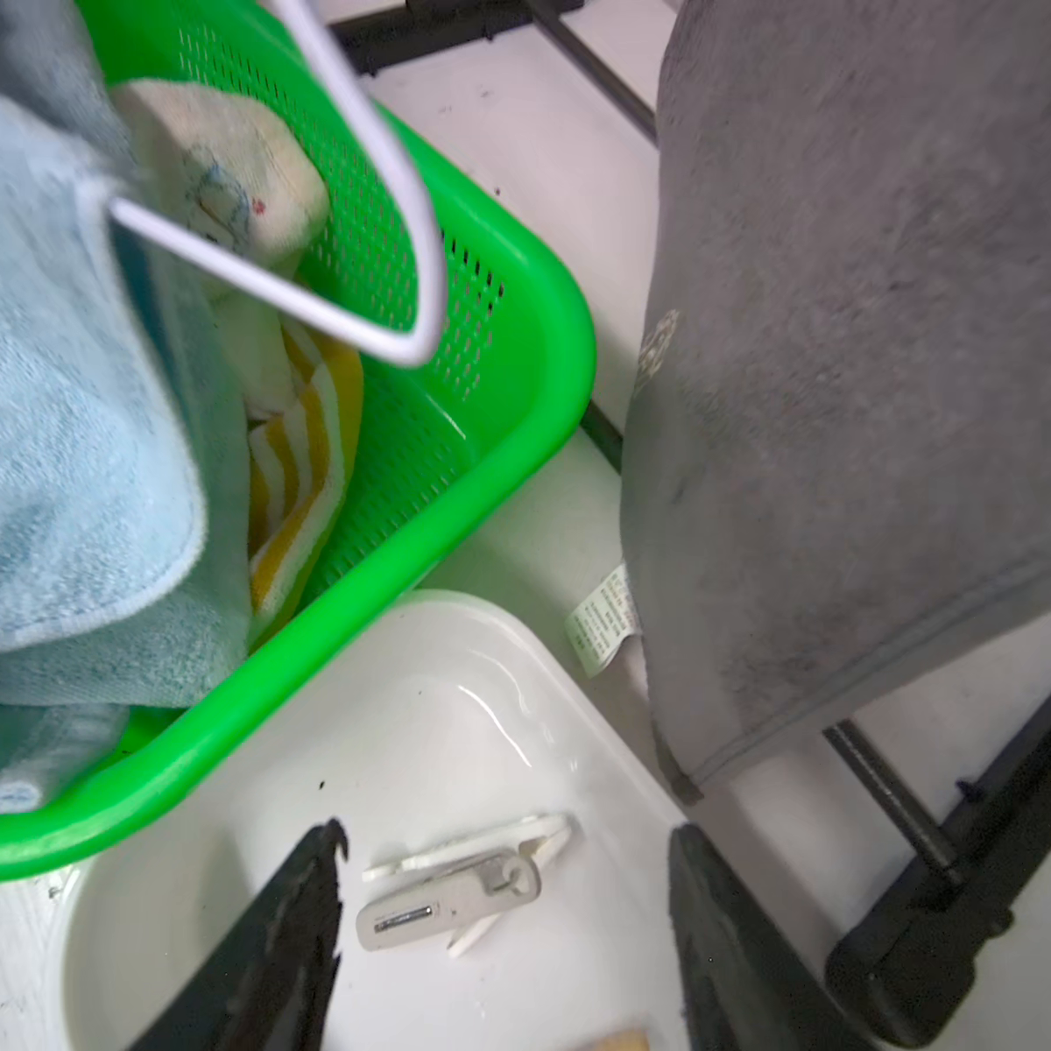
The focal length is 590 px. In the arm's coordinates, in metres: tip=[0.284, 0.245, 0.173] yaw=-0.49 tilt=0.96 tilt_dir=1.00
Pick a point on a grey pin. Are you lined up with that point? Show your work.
Grey pin: at (448, 900)
Where the gripper would land if lowered straight down: (457, 858)
Error right in the image ≈ -0.004 m
Error up in the image ≈ -0.012 m
Image right, in the arm's axes = (cos(yaw), sin(yaw)) = (cos(-0.49), sin(-0.49)) = (0.882, -0.471)
Image up, in the arm's axes = (-sin(yaw), cos(yaw)) = (0.471, 0.882)
Move = error right * image right + error up * image up = -0.004 * (0.882, -0.471) + (-0.012) * (0.471, 0.882) = (-0.009, -0.009) m
Goal = tip + move = (0.284, 0.245) + (-0.009, -0.009) = (0.275, 0.236) m
Distance to move = sqrt((-0.009)^2 + (-0.009)^2) = 0.013 m
Lined up (within 0.02 m)? 0.013 < 0.02, so yes
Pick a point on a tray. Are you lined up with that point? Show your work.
Tray: at (395, 708)
Where the gripper would land if lowered straight down: (457, 858)
Error right in the image ≈ -0.029 m
Error up in the image ≈ 0.052 m
Image right, in the arm's axes = (cos(yaw), sin(yaw)) = (cos(-0.49), sin(-0.49)) = (0.882, -0.471)
Image up, in the arm's axes = (-sin(yaw), cos(yaw)) = (0.471, 0.882)
Move = error right * image right + error up * image up = -0.029 * (0.882, -0.471) + 0.052 * (0.471, 0.882) = (-0.001, 0.060) m
Goal = tip + move = (0.284, 0.245) + (-0.001, 0.060) = (0.283, 0.305) m
Distance to move = sqrt((-0.001)^2 + 0.060^2) = 0.060 m
Lined up (within 0.02 m)? 0.060 >= 0.02, so no
